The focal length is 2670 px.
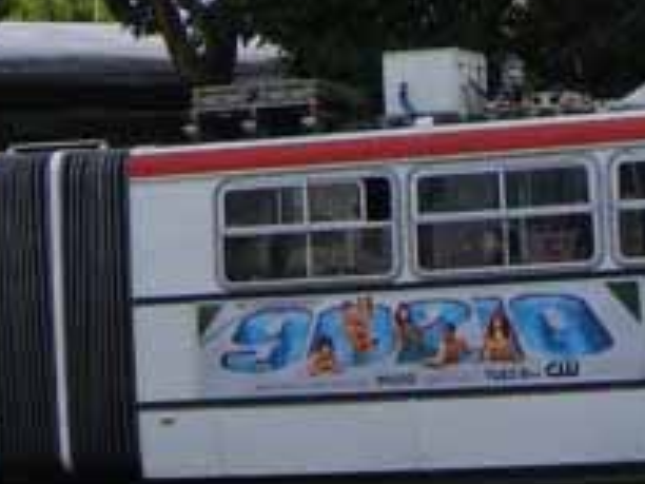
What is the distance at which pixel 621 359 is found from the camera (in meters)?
17.2

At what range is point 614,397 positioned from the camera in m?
17.2

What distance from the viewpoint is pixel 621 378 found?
1720cm

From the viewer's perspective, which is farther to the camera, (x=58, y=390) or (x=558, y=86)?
(x=558, y=86)

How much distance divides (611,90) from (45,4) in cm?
3065

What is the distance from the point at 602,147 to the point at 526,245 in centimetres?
81

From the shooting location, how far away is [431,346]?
17528mm

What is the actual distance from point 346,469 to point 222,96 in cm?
316

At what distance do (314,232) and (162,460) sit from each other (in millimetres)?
1880

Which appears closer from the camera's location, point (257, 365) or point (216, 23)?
point (257, 365)

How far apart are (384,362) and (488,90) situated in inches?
162

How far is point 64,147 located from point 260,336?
83.7 inches

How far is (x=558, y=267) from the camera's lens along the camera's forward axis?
56.8 ft

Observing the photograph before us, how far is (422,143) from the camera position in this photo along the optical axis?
1753 centimetres

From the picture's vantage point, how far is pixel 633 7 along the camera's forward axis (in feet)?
80.4

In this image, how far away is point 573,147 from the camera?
17179 millimetres

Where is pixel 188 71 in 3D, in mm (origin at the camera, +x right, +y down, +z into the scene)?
(-1280, -1630, 25449)

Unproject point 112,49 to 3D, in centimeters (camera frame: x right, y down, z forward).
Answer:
(-277, -255, 3516)

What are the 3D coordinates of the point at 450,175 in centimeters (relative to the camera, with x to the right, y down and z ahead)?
(83, -43, 1746)

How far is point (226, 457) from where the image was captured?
18.0 metres

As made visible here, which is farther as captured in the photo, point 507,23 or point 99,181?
point 507,23
